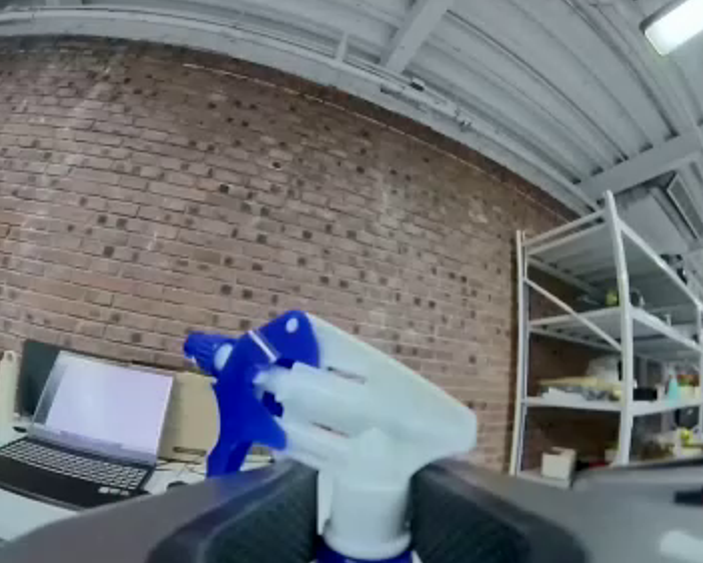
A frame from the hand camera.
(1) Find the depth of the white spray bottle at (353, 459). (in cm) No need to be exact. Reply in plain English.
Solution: The camera sees the white spray bottle at (353, 459) at a depth of 9 cm.
